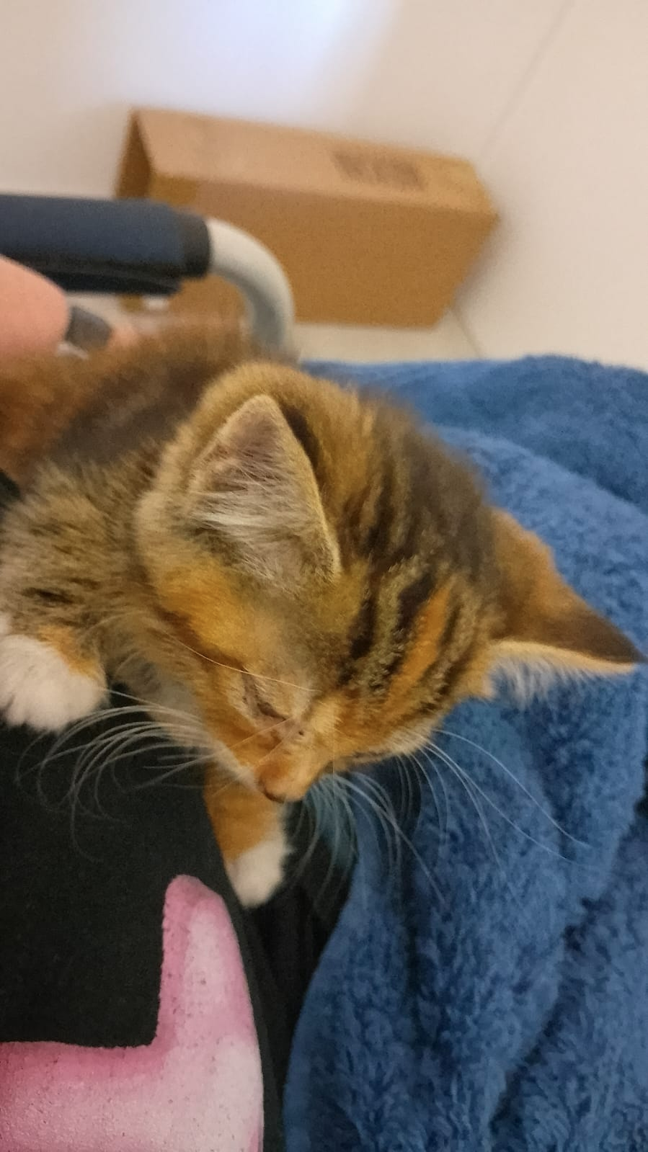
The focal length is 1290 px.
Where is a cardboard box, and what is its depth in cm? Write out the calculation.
Location: (321, 212)
Edges: (127, 150), (469, 261)
Apparent span = √((469 - 127)² + (261 - 150)²) = 360 px
True span ≈ 36.0 cm
Distance from the camera = focal length × true span / apparent span = 1290 × 36.0 / 360 = 129.0 cm
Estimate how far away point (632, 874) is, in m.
0.698
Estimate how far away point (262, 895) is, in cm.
64.9
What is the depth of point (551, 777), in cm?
70.4
